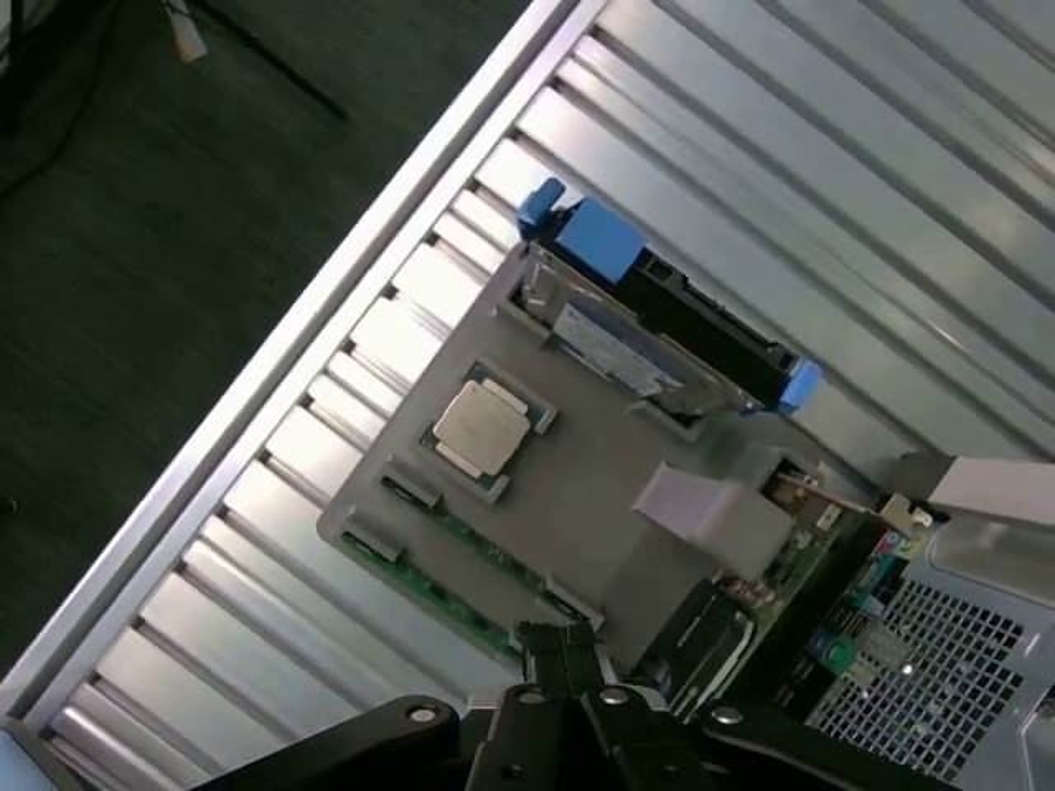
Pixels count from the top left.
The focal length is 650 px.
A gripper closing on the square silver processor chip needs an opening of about 4.3 centimeters.
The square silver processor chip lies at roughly 35.7 centimeters from the camera.
